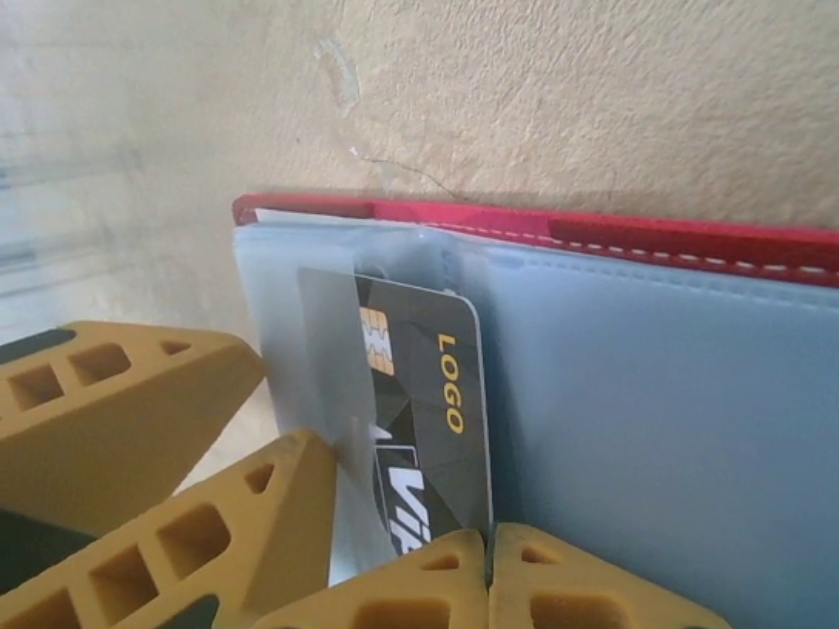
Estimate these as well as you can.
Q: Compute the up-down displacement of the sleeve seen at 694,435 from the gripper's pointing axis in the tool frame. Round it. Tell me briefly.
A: Looks like 0.03 m up.
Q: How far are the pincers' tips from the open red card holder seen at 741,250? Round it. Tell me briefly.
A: I'd put it at 0.06 m.
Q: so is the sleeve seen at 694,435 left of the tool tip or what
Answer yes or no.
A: no
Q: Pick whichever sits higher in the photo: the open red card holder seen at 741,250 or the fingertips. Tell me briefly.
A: In the photo, the open red card holder seen at 741,250 appears higher than the fingertips.
